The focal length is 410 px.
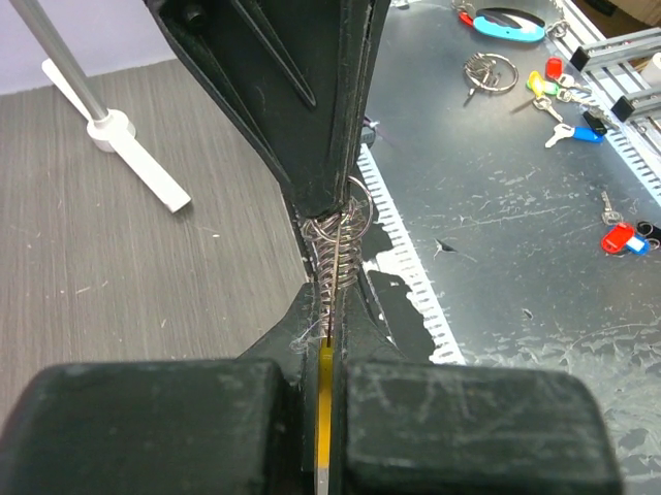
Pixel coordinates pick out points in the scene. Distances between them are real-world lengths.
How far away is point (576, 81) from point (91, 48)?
779mm

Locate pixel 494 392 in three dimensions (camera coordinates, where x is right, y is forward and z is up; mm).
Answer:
(14, 34, -12)

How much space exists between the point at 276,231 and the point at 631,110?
0.534m

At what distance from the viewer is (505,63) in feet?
2.116

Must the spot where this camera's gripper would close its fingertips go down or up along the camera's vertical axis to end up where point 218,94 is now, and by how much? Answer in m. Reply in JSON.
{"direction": "up", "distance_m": 0.065}

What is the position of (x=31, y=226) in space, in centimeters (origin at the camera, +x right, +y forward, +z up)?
(-39.3, 52.4, 3.0)

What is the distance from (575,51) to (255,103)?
0.700 m

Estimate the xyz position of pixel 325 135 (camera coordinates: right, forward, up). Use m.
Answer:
(-0.002, 0.123, 0.035)

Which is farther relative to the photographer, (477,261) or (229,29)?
(477,261)

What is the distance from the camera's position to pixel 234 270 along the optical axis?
0.495 m

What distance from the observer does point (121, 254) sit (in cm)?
50.5

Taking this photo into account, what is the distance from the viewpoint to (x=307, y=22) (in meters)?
0.115

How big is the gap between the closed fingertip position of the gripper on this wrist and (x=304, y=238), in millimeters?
366

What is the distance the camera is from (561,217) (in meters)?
0.522

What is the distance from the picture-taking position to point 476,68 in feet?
2.093

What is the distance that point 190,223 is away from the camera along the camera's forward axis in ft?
1.718

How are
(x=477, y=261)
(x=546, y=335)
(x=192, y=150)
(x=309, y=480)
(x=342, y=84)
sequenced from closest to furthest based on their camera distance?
1. (x=309, y=480)
2. (x=342, y=84)
3. (x=546, y=335)
4. (x=477, y=261)
5. (x=192, y=150)

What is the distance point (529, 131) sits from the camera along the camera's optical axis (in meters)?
0.585

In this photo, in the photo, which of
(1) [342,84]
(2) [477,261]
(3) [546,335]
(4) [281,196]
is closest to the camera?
(1) [342,84]

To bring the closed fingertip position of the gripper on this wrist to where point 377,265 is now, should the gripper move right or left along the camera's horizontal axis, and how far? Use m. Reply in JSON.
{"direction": "right", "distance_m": 0.059}

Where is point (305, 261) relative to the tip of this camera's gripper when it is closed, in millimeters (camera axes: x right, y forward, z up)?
(-29, 350, 2)

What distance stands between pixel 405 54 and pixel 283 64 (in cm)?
62.1

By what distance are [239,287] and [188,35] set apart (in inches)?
15.18

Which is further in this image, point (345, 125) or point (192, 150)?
point (192, 150)

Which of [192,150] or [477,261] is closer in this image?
[477,261]

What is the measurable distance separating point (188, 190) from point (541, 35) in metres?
0.617

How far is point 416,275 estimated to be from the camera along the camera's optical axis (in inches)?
19.24
